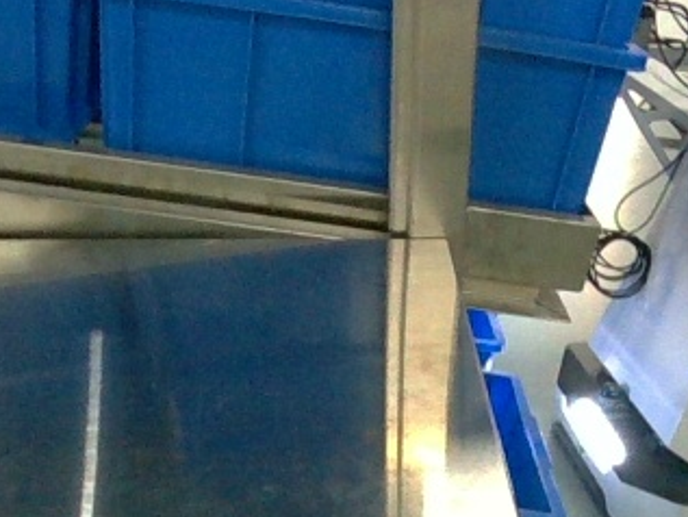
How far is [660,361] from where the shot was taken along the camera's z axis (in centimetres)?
154.6

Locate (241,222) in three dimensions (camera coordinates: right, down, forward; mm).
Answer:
(-90, -30, 773)

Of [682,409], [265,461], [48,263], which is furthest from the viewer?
[682,409]

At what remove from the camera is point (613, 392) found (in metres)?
1.71

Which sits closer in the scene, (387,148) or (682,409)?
(387,148)

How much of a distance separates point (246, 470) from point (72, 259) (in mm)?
332

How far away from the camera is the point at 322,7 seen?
2.486ft

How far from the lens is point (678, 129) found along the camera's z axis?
1.59 metres

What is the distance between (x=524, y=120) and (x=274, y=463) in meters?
0.46

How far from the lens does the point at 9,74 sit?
85.2 cm

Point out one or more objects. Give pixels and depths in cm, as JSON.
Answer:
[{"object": "steel table", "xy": [226, 492], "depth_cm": 43.8}]

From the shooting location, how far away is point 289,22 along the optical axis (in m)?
0.77

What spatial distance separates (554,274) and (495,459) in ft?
1.29

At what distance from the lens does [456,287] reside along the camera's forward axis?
67.0cm

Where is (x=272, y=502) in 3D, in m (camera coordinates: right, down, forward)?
(-0.037, 0.124, 0.429)

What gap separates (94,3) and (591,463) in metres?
1.22

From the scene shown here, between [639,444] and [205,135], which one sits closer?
[205,135]

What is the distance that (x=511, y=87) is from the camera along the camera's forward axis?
792mm
